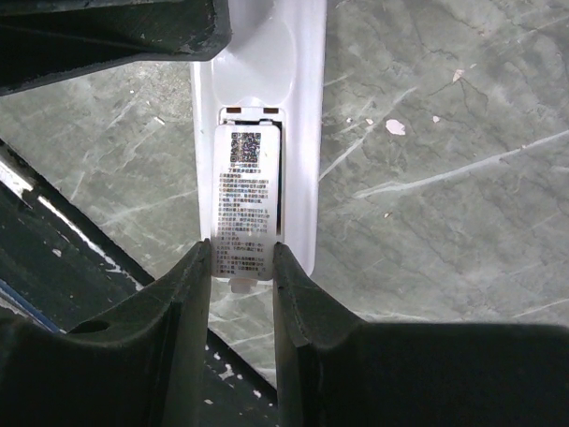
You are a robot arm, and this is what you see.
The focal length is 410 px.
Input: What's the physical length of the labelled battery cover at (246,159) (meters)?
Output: 0.054 meters
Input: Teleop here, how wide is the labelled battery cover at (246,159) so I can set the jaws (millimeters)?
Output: 23 millimeters
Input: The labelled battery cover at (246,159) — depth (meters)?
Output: 0.141 meters
